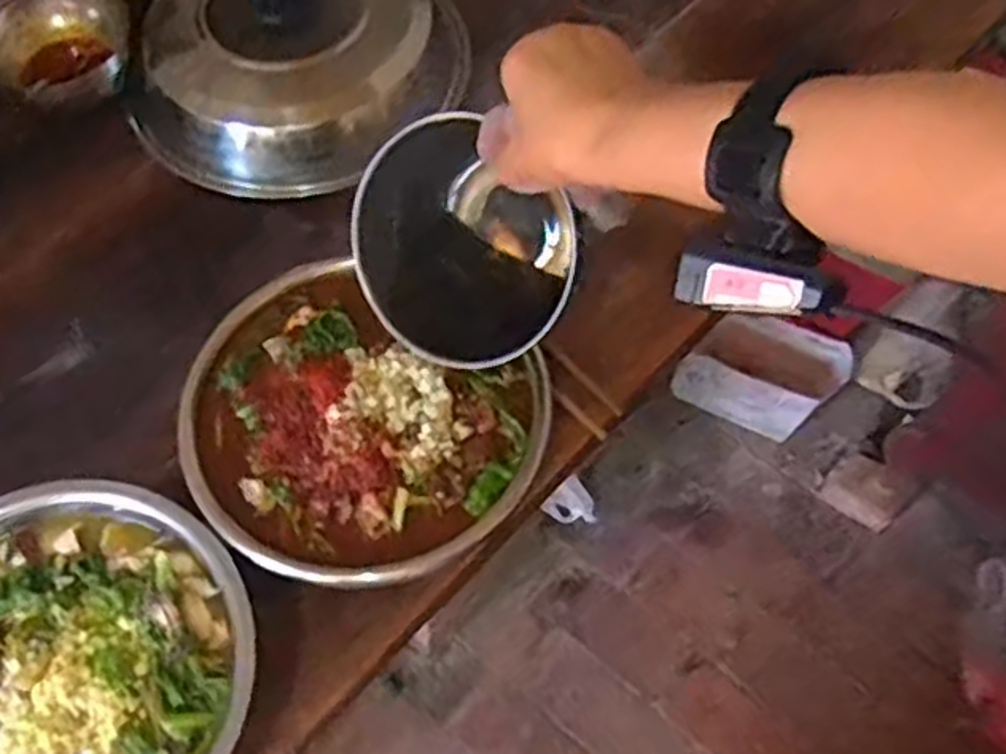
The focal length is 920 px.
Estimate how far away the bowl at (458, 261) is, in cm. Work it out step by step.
Endpoints: (464, 110), (464, 370)
Real size: about 20.1 cm
Size in pixels = 370 - 110 = 260 px
Distance = focal length * real size / size in pixels = 920 * 20.1 / 260 = 71.1 cm
